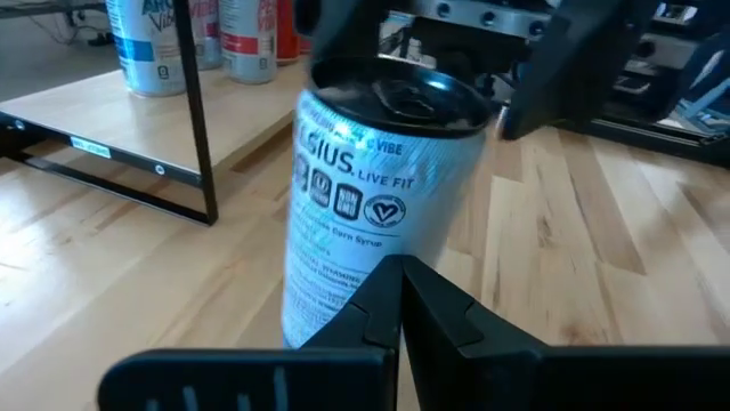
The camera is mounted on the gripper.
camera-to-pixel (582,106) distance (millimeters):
150
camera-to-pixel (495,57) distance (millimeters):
177
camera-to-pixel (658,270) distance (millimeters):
309
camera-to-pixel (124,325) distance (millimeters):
204
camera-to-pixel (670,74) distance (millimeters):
148
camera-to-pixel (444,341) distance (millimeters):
64
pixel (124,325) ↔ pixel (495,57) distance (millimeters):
242
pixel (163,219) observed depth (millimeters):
277
